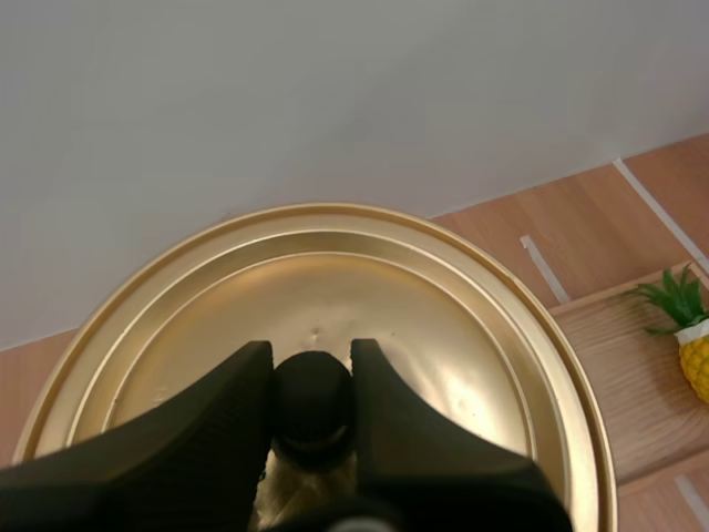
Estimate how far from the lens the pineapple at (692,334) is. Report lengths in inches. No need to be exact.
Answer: 14 inches
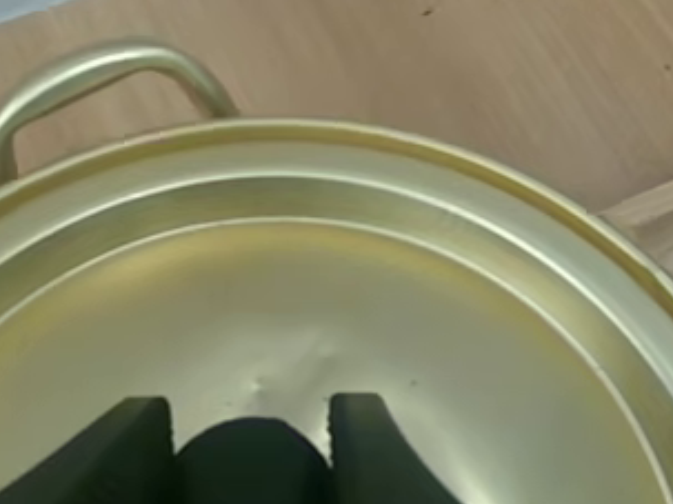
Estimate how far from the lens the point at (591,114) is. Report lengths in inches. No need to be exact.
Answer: 11 inches
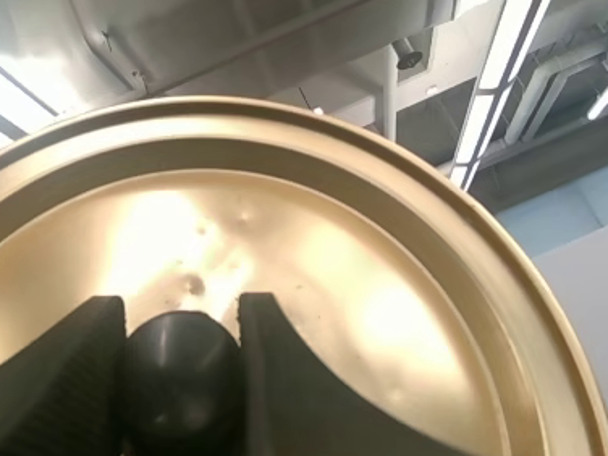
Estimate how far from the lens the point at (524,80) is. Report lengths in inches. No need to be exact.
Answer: 189 inches
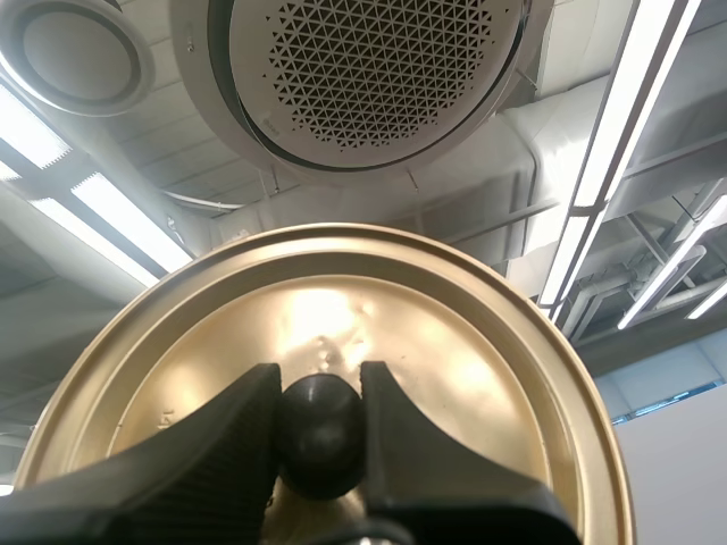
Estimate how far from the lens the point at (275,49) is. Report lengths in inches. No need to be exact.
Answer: 43 inches
